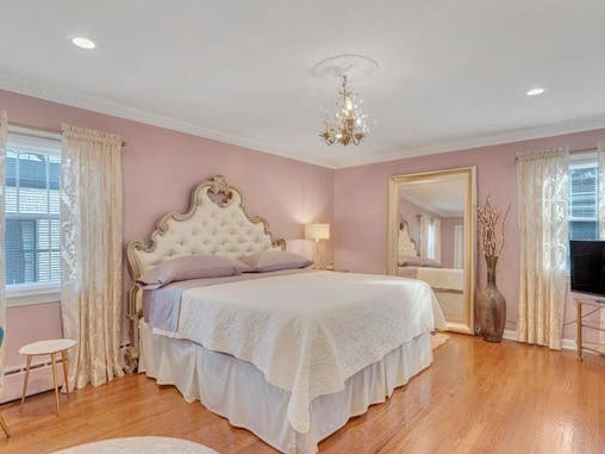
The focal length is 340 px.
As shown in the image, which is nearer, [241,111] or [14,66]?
[14,66]

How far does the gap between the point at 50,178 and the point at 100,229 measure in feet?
1.98

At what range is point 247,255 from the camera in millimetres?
4217

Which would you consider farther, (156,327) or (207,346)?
(156,327)

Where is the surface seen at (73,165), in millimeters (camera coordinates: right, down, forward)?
(-1952, -526, 2929)

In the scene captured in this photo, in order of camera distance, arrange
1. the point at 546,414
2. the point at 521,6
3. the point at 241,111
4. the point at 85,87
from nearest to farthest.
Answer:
the point at 521,6 → the point at 546,414 → the point at 85,87 → the point at 241,111

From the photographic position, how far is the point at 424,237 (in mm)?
4867

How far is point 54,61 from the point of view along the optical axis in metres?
2.40

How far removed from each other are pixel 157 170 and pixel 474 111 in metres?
3.26

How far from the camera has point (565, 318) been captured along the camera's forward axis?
12.3 ft

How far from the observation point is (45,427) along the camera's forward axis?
2.32m

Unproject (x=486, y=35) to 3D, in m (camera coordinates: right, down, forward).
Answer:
(1.10, -1.14, 2.02)

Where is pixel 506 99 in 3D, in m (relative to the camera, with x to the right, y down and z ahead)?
(1.83, -1.14, 3.03)

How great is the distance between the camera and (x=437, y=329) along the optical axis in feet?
11.2

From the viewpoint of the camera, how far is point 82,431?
2.26 meters

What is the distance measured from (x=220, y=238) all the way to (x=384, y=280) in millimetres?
1926

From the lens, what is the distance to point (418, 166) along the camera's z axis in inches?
193

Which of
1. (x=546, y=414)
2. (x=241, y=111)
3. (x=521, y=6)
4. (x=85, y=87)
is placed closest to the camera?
(x=521, y=6)

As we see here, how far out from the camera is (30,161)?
9.53 feet

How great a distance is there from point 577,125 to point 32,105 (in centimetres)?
522

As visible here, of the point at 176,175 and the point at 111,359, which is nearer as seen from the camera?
the point at 111,359

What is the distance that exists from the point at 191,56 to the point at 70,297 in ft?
7.26

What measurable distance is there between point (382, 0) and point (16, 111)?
287 centimetres
